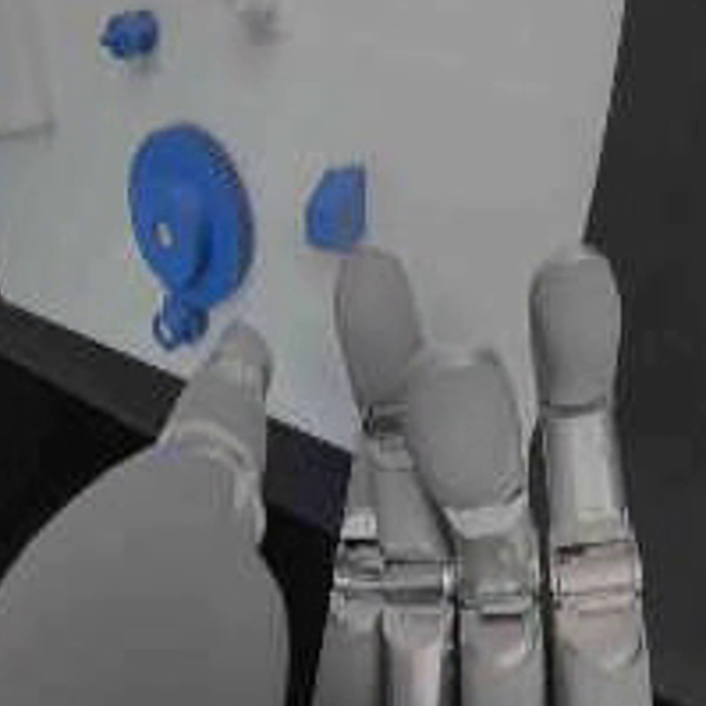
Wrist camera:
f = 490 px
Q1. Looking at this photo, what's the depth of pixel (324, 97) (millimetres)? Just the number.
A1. 147

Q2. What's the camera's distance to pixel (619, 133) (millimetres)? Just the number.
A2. 115

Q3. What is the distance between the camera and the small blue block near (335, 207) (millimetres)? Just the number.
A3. 135

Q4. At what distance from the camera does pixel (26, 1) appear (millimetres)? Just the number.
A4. 169

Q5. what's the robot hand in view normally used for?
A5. It's used for grasping and handling objects.

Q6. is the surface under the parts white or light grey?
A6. Yes, the surface is a light white-grey.

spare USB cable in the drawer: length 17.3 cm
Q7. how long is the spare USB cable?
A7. The spare USB cable is 17.3 cm long.

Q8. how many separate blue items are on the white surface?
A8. Three blue items.

